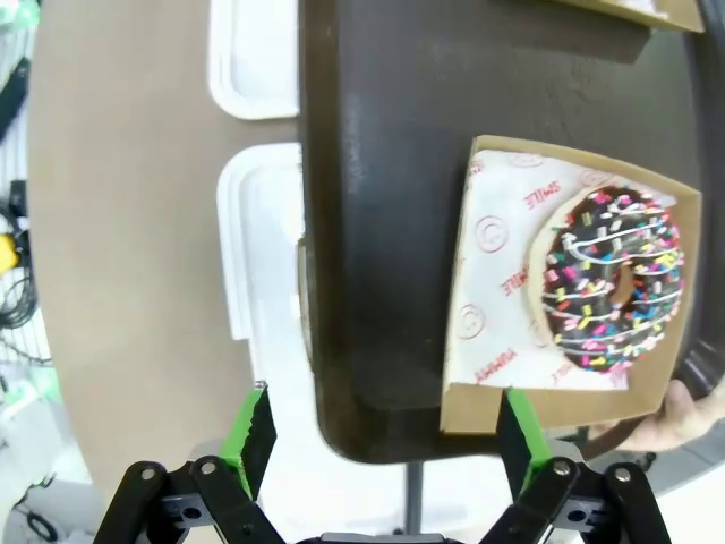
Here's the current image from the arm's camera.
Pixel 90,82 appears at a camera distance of 337 mm.
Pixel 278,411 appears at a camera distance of 415 mm.
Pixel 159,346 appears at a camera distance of 402 mm.
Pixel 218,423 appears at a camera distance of 424 mm.
